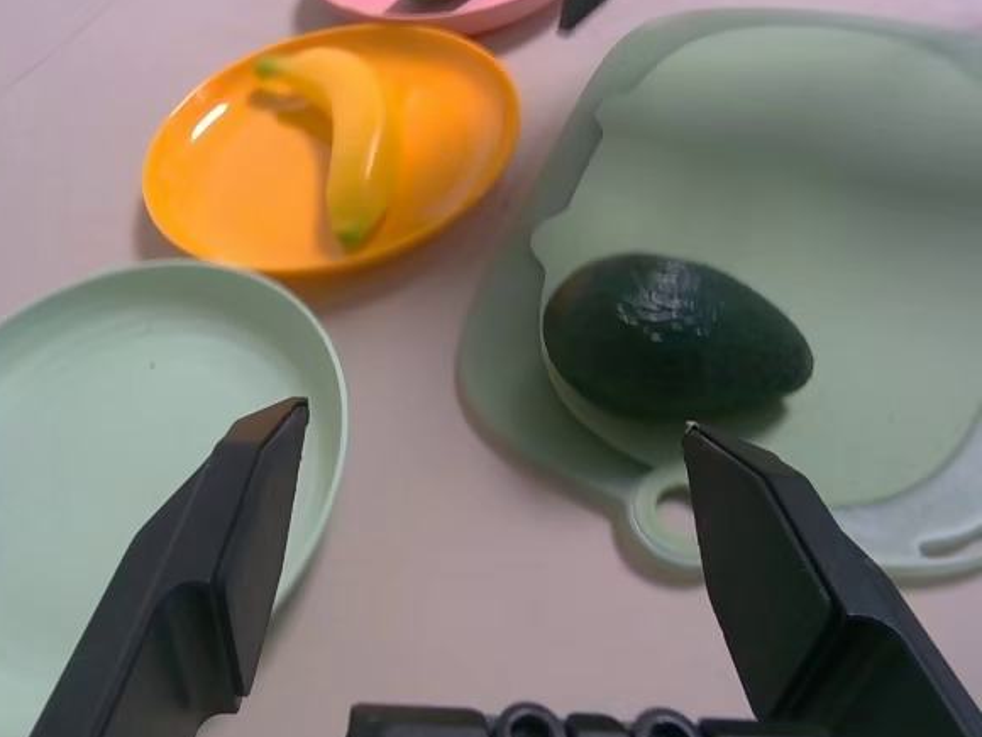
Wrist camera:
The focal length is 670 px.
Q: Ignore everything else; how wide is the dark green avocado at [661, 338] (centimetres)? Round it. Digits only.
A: 5
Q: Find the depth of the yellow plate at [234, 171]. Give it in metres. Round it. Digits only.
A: 0.37
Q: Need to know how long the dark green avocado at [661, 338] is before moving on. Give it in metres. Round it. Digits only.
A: 0.09
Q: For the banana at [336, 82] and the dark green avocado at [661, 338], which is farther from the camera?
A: banana
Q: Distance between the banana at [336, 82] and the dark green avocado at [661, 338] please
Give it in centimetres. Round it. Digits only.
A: 26
